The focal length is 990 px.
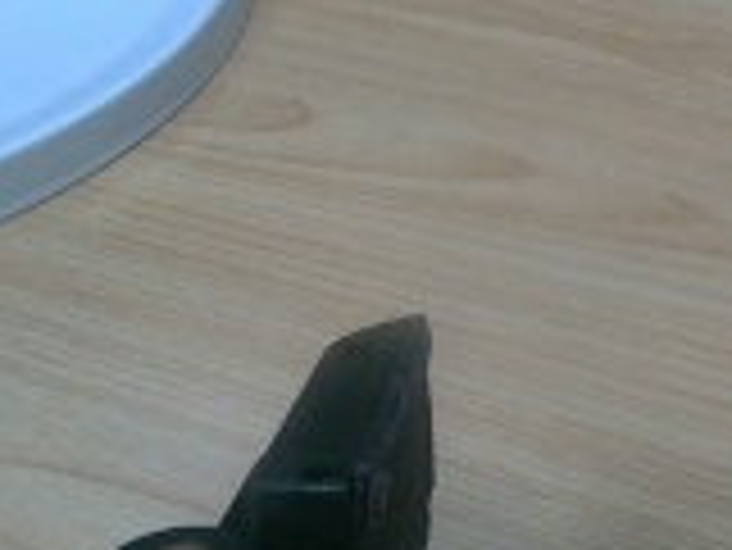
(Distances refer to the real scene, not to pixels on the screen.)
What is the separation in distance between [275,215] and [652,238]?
2.86 inches

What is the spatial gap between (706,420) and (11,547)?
0.351 feet

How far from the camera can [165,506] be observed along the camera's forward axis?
5.91 inches

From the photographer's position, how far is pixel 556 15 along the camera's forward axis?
0.802 ft

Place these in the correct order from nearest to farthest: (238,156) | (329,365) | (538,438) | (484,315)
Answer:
(329,365) < (538,438) < (484,315) < (238,156)

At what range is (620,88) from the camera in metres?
0.221

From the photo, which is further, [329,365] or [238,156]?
[238,156]

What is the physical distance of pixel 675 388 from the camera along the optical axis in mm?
159

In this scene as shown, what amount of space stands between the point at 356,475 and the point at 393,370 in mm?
19

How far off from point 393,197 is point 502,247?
26mm

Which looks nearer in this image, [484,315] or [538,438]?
[538,438]

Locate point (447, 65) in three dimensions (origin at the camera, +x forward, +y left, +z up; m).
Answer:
(0.231, -0.020, 0.048)

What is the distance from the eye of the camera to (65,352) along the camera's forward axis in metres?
0.174

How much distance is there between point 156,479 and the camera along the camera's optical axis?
0.153 metres

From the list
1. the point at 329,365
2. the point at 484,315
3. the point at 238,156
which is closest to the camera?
the point at 329,365

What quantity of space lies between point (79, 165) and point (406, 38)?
82mm

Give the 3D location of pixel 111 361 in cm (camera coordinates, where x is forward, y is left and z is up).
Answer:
(17.2, 4.1, -1.5)

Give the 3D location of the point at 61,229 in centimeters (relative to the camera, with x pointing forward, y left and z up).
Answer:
(19.7, 5.6, 0.8)

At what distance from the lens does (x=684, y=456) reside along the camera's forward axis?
0.148 m

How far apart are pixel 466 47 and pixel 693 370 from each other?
106 mm

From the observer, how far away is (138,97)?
0.699ft

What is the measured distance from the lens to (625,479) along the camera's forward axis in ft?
0.481

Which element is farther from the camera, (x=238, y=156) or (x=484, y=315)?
(x=238, y=156)
